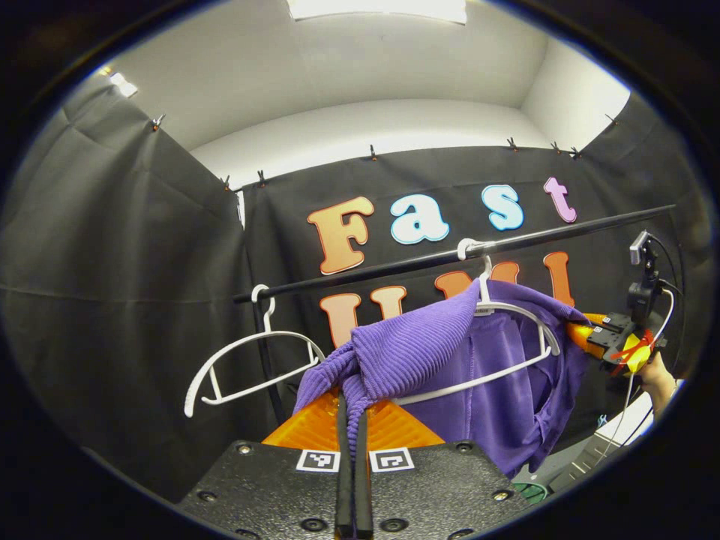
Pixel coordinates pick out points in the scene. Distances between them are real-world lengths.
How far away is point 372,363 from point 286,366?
0.84 m

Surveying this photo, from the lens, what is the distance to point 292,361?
2.754 ft

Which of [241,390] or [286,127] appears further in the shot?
[286,127]

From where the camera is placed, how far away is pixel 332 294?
0.86 metres

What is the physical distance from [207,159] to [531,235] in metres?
2.94

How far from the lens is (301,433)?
7.9 cm

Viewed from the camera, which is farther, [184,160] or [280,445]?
[184,160]

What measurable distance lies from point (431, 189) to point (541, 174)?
27.25 inches

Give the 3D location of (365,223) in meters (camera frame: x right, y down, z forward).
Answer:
(0.022, -0.206, 0.909)

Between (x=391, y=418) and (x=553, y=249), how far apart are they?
1082 mm

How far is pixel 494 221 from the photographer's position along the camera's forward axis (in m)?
0.87

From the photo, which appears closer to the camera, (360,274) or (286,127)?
(360,274)

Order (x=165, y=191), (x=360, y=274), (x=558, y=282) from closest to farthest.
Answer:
(x=360, y=274)
(x=165, y=191)
(x=558, y=282)

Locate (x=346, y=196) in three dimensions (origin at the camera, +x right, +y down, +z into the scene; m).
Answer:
(-0.057, -0.352, 0.962)

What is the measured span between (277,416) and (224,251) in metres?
0.69

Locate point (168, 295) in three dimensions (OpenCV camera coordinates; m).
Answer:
(-0.457, 0.069, 0.436)

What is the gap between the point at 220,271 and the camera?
0.72 m

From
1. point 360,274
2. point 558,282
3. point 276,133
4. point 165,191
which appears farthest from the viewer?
point 276,133

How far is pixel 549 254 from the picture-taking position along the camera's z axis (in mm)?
778

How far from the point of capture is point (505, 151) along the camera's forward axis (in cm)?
97.8

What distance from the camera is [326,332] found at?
84.1cm

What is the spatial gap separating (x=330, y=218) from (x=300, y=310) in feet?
1.40

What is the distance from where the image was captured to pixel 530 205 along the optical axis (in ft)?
2.83
